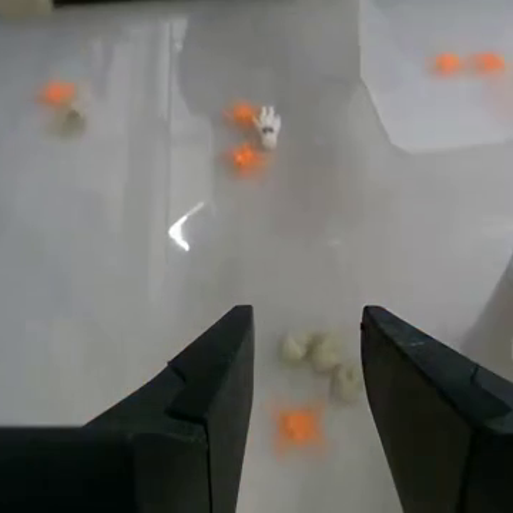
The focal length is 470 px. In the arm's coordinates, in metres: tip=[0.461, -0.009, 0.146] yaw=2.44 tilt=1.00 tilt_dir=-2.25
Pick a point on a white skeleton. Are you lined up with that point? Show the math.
White skeleton: pixel (268, 121)
Spot straight below the gripper: (305, 466)
Gap right in the image ~ -0.019 m
Gap up in the image ~ 0.227 m
Image right, in the arm's axes = (cos(yaw), sin(yaw)) = (cos(2.44), sin(2.44)) = (-0.764, 0.645)
Image up, in the arm's axes = (-sin(yaw), cos(yaw)) = (-0.645, -0.764)
Move = gap right * image right + gap up * image up = -0.019 * (-0.764, 0.645) + 0.227 * (-0.645, -0.764) = (-0.132, -0.186) m
Goal = tip + move = (0.461, -0.009) + (-0.132, -0.186) = (0.329, -0.195) m
Length of the move = sqrt((-0.132)**2 + (-0.186)**2) = 0.228 m
Lined up (within 0.02 m)? 0.228 >= 0.02, so no
